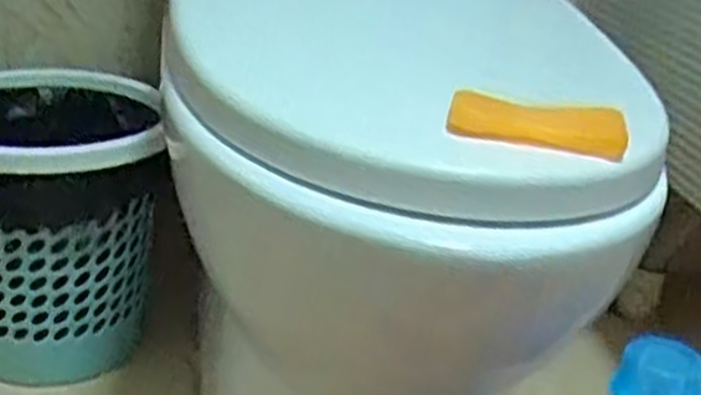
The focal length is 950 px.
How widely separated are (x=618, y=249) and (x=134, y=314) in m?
0.601

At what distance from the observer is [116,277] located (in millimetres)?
960

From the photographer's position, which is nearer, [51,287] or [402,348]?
[402,348]

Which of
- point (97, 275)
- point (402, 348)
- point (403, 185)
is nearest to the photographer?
point (403, 185)

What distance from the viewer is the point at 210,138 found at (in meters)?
0.582

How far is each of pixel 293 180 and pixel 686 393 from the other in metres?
0.268

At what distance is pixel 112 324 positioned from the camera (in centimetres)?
97.8

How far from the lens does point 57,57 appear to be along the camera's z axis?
1.128 metres

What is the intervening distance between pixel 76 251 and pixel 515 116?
0.518 metres

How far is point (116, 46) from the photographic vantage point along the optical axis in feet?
3.711

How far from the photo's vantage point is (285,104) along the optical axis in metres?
1.040

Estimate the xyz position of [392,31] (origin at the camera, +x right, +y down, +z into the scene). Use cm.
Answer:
(4.0, -15.8, 91.6)

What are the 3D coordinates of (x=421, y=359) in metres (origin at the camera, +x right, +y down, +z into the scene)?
(0.045, 0.104, 0.612)

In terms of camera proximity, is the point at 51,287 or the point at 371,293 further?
the point at 51,287

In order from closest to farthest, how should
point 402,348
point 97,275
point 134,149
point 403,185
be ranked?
1. point 403,185
2. point 402,348
3. point 134,149
4. point 97,275

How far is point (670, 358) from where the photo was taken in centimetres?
58.7

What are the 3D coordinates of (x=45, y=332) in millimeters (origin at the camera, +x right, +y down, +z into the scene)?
(-304, 134, 940)

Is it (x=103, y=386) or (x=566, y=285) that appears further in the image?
(x=103, y=386)

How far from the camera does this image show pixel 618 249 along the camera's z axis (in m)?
0.532

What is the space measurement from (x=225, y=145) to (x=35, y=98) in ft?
1.829

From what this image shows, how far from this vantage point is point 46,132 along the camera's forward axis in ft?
3.530

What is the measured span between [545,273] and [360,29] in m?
0.461

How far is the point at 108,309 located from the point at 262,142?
48.6 centimetres
